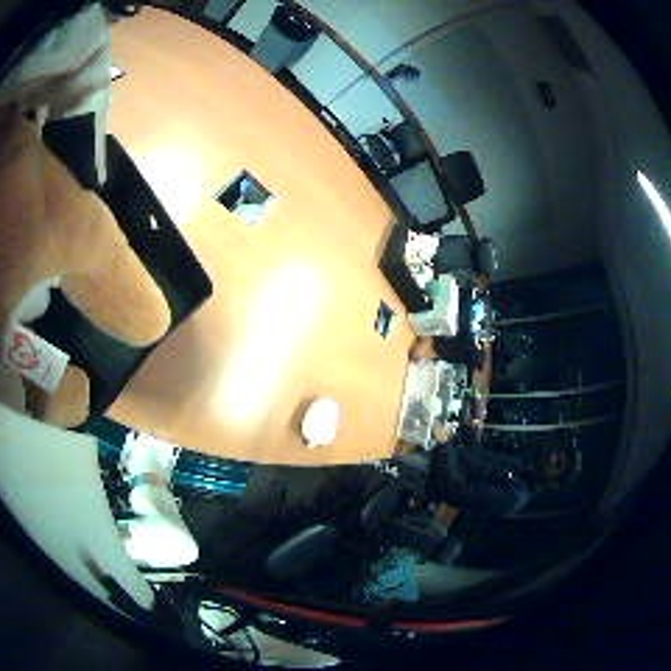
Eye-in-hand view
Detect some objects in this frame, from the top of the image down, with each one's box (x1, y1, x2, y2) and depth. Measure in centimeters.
1. black office chair: [358, 120, 425, 176], 213.7 cm
2. black office chair: [442, 151, 486, 204], 86.2 cm
3. black office chair: [433, 235, 498, 277], 189.2 cm
4. white round object: [302, 397, 341, 447], 53.1 cm

